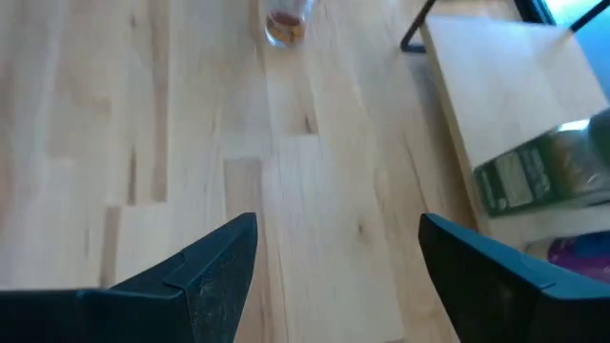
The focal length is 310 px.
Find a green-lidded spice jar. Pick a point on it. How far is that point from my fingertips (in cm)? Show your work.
Where the fingertips would meet: pixel (340, 225), depth ≈ 10.9 cm
Green-lidded spice jar: pixel (551, 172), depth ≈ 18.4 cm
Ahead = object depth − fingertip depth = 18.4 − 10.9 = 7.5 cm
Right of the fingertips ≈ 13.4 cm
Down from the fingertips ≈ -1.8 cm
Total distance = √(ahead² + right² + down²) = √(7.5² + 13.4² + (-1.8)²) = 15.5 cm
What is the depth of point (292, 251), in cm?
24.8
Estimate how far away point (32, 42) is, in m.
0.26
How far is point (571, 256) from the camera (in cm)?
20.5
